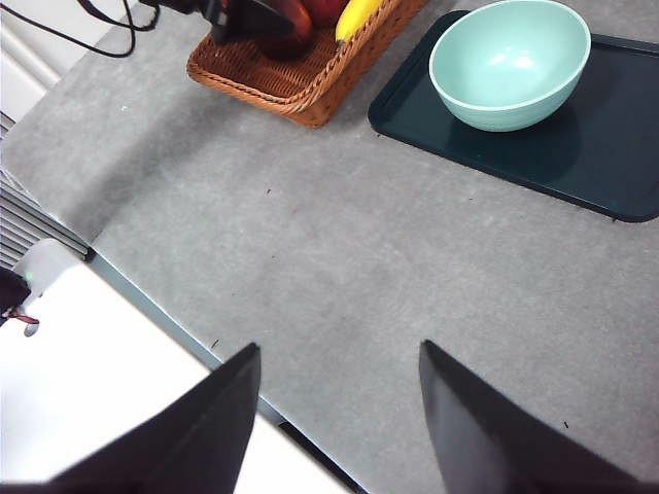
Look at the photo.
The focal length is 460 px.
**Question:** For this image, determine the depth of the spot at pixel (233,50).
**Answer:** ~541 mm

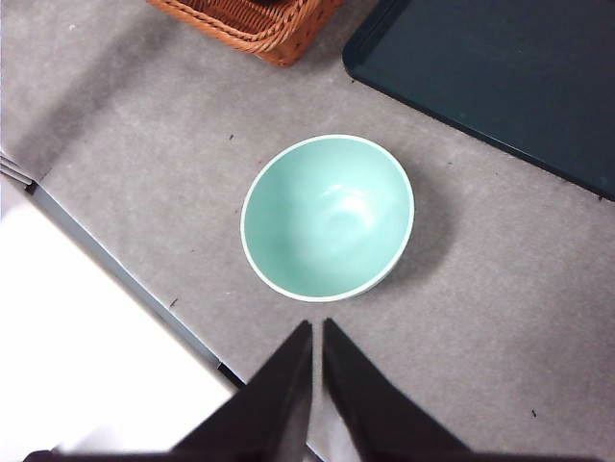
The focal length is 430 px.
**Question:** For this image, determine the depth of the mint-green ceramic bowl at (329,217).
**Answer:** ~345 mm

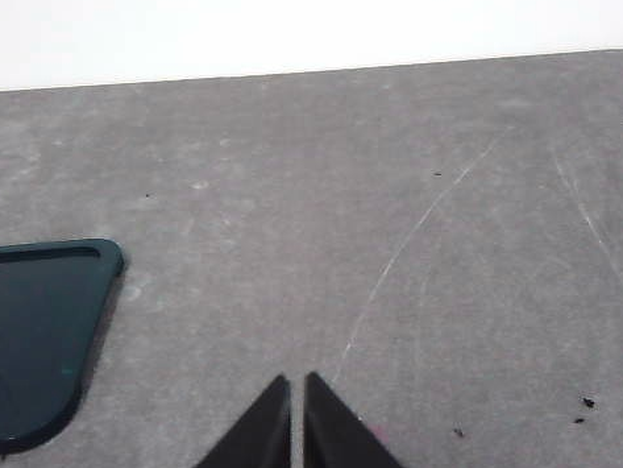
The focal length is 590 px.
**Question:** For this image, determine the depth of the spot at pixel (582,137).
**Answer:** ~510 mm

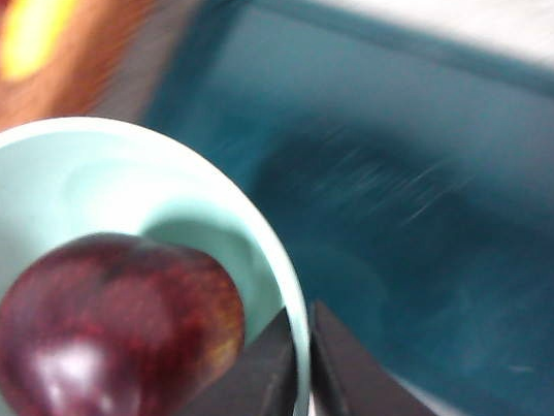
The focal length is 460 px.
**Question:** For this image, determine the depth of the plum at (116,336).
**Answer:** ~109 mm

